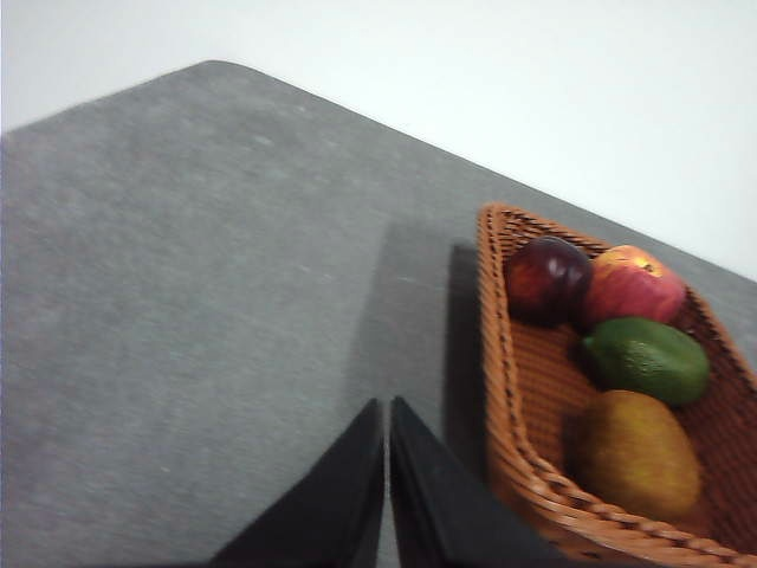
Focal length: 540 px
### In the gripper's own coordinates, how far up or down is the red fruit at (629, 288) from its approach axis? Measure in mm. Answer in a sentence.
The up/down offset of the red fruit at (629, 288) from the tool axis, in the gripper's own frame, is 63 mm down.

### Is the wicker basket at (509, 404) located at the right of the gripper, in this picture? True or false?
true

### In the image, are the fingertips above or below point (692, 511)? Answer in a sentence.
The fingertips appear above point (692, 511) in the image.

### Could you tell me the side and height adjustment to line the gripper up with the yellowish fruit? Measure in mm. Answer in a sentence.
Centering the claw on the yellowish fruit means moving it 118 mm right and 94 mm down.

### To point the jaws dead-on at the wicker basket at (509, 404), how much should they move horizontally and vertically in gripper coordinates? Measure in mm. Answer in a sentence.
The sideways and vertical offset from the gripper's axis to the wicker basket at (509, 404) is 53 mm right and 62 mm down.

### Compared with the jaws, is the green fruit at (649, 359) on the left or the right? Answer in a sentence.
In the photo, the green fruit at (649, 359) is found to the right of the gripper.

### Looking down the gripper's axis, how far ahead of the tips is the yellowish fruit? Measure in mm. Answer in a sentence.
Depth-wise, along the approach, the yellowish fruit lies in front of the fingers by 106 mm.

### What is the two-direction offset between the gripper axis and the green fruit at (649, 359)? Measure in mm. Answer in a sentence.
To center the green fruit at (649, 359) on the tool axis, the gripper moves 164 mm right and 92 mm down.

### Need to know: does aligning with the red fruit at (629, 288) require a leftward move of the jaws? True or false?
false

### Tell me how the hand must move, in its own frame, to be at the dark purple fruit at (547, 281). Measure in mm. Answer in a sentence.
In the end effector's frame, the offset from the fingertips to the dark purple fruit at (547, 281) is 108 mm right, 56 mm down and 242 mm forward.

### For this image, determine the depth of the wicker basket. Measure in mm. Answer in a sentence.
In this image, the depth of the wicker basket is roughly 238 mm.

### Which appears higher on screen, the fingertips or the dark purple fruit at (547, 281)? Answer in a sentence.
In the image, the dark purple fruit at (547, 281) appears higher than the fingertips.

